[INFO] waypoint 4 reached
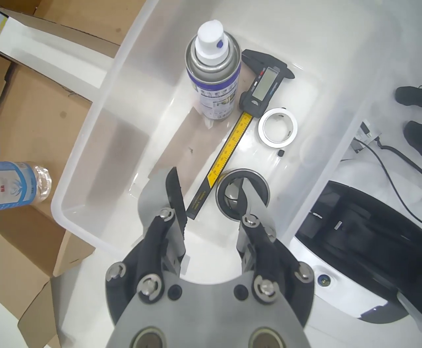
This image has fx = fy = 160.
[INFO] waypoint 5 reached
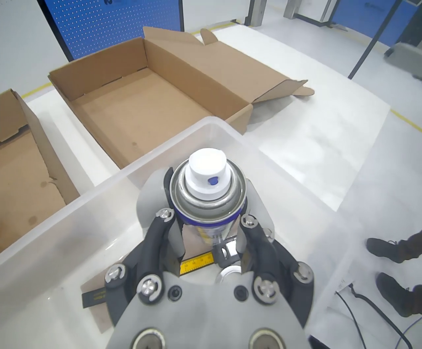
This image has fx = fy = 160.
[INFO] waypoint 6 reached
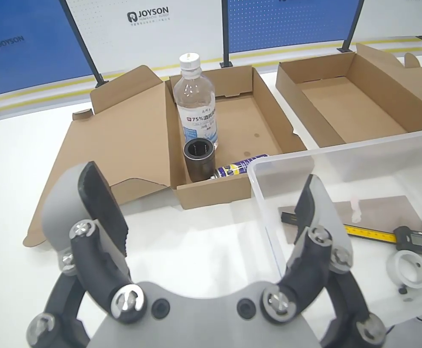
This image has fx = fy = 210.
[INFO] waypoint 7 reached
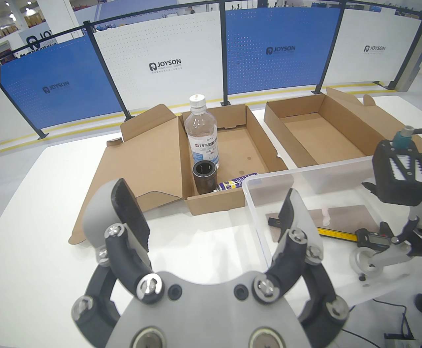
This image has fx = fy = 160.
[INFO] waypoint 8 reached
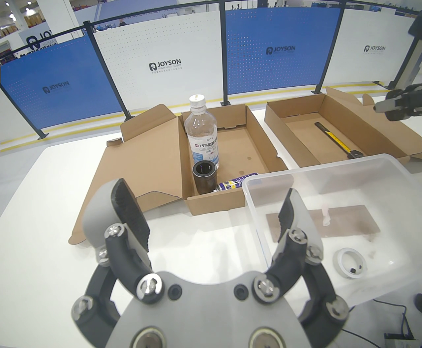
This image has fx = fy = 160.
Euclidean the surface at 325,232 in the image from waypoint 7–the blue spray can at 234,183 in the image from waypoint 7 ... 0.193 m
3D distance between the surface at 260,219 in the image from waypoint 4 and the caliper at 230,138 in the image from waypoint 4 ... 0.133 m
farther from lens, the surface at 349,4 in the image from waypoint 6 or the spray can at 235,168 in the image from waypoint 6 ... the surface at 349,4 in the image from waypoint 6
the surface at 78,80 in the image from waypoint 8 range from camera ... 1.921 m
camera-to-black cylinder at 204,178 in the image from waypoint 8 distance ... 0.317 m
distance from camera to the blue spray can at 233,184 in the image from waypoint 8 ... 0.330 m
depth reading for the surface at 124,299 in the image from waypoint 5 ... 0.062 m
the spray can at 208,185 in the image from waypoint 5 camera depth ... 0.089 m
